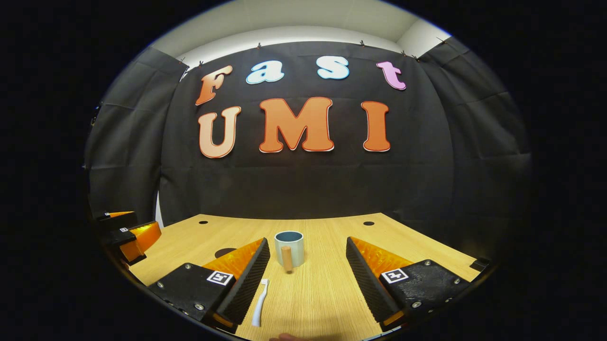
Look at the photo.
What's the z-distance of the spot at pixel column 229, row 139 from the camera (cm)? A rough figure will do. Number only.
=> 67
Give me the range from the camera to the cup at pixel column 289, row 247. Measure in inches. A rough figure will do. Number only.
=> 11
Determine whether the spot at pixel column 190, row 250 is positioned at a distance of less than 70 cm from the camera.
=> yes
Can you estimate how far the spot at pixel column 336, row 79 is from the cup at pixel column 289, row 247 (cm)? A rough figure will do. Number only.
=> 81
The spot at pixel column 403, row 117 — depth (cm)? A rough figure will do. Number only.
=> 62
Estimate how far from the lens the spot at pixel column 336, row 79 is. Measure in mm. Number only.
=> 609
